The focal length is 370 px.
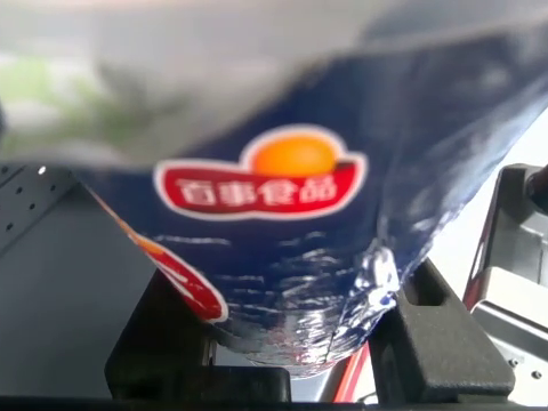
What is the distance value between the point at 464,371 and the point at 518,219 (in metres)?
0.49

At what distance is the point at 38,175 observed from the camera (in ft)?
0.95

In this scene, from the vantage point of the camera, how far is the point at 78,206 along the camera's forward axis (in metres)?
0.33

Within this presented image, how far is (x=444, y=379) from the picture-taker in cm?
6.4

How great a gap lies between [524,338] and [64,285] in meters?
0.45

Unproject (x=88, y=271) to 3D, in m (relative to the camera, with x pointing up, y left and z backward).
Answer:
(-0.054, 0.153, -0.298)

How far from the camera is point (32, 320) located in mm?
268

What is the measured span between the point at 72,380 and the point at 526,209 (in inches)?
20.45

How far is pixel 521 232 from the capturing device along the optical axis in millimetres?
465

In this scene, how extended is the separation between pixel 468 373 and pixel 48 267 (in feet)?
1.04

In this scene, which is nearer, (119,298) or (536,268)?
(119,298)

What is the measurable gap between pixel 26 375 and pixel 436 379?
0.928 feet

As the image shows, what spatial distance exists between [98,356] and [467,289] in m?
0.39

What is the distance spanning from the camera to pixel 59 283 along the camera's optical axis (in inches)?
11.36

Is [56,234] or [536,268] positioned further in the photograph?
[536,268]

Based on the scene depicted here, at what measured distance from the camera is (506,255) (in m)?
0.44

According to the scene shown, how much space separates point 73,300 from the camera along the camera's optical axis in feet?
0.93

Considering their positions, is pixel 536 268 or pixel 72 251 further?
pixel 536 268

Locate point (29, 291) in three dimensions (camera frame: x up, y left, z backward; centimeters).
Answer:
(-6.8, 19.2, -28.0)

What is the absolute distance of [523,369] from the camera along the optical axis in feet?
1.28

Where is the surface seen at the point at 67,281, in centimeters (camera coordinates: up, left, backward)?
(-6.1, 16.6, -29.0)
